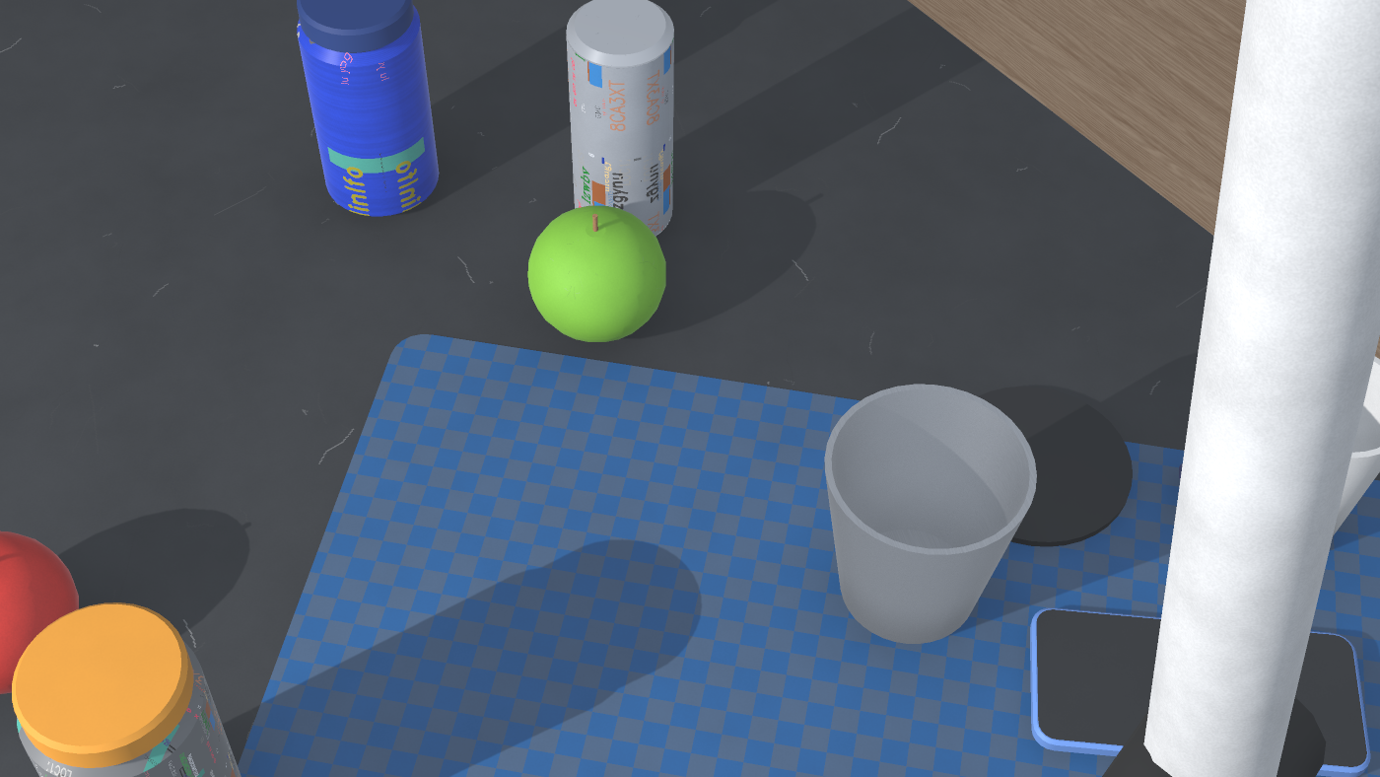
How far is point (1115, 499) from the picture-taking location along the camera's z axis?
91.8cm

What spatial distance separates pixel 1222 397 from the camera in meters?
0.50

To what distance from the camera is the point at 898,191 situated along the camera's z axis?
3.450 ft

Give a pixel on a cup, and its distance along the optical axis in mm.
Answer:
[925, 498], 889 mm

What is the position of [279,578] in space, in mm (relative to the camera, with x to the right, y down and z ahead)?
(-192, 89, 889)

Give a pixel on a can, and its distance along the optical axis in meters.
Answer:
[622, 107], 0.941 meters

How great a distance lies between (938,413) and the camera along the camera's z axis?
0.85m

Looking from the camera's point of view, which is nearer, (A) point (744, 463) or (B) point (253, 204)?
(A) point (744, 463)

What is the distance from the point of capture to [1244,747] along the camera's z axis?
1.975ft

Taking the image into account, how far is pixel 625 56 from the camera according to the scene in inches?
36.21

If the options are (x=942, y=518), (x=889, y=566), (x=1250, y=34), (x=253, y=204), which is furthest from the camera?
(x=253, y=204)

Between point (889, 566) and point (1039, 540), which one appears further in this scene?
point (1039, 540)

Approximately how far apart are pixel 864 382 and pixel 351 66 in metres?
0.30

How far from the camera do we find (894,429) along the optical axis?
2.816 ft

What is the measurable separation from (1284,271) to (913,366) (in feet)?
1.70

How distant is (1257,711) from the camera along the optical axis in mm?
588

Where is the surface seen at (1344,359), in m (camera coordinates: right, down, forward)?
(0.164, -0.007, 0.478)

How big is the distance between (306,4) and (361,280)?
0.15 meters

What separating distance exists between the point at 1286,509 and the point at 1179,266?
521 millimetres
